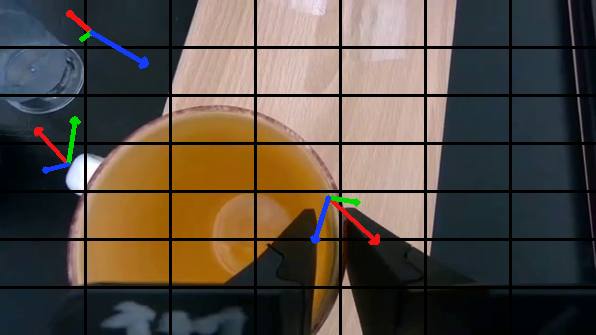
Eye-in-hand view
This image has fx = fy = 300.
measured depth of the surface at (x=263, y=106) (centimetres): 21.6
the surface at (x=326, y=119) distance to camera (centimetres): 21.7
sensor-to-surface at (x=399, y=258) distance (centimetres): 6.6
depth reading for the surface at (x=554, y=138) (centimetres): 27.4
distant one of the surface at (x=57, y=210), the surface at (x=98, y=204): surface at (x=57, y=210)
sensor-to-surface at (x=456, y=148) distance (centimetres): 26.6
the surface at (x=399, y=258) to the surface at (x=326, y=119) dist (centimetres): 16.1
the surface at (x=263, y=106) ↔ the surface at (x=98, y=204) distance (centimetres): 13.6
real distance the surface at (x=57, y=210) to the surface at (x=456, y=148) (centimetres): 33.6
